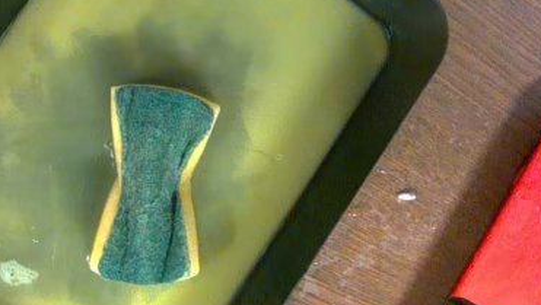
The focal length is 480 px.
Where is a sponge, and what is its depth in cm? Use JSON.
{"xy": [143, 254], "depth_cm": 21.6}
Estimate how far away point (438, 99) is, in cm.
27.2
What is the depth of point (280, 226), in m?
0.26
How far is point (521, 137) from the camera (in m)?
0.28
